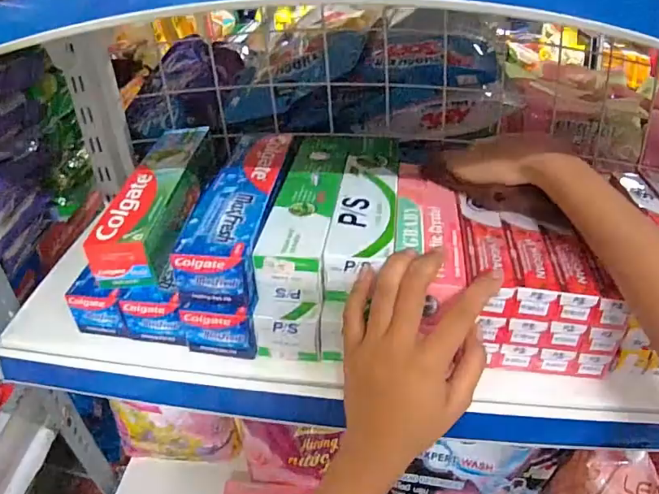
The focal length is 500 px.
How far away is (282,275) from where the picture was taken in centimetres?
34.2

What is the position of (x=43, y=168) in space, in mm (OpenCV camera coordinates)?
(-339, -107, 534)

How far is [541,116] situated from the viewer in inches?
19.87

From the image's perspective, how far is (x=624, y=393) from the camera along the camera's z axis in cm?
33.1

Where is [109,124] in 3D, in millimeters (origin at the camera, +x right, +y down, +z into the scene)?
(-250, -152, 541)

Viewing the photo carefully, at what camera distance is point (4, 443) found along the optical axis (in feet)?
1.413

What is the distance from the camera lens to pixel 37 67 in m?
0.466

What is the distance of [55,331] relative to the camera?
0.393 metres

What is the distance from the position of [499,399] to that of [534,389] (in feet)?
0.101

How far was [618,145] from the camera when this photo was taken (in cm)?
50.7

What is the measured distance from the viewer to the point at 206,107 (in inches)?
23.67

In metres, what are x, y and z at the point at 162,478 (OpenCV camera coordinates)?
(-0.218, 0.306, 0.590)

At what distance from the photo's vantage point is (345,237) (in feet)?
1.157
